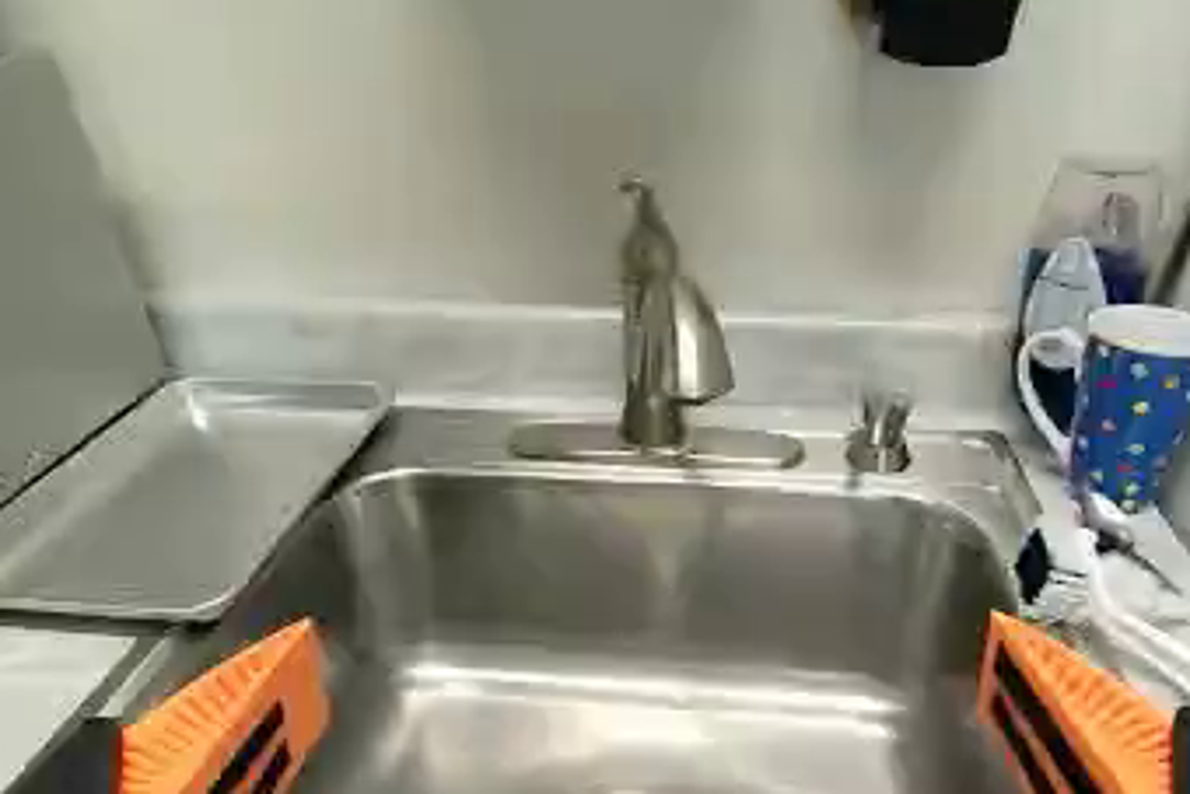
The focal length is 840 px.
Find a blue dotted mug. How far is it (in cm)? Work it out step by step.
Pixel: (1146, 355)
Endpoints: (1068, 468), (1143, 306)
Apparent size = √((1143 − 1068)² + (468 − 306)²) = 179 px
Physical size ≈ 13.0 cm
Distance from the camera = focal length × physical size ÷ apparent size = 840 × 13.0 ÷ 179 = 61.0 cm
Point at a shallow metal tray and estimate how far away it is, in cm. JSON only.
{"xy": [159, 522], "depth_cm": 66.2}
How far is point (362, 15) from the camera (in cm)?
68.1
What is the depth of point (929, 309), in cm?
76.5
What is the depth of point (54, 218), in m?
0.67
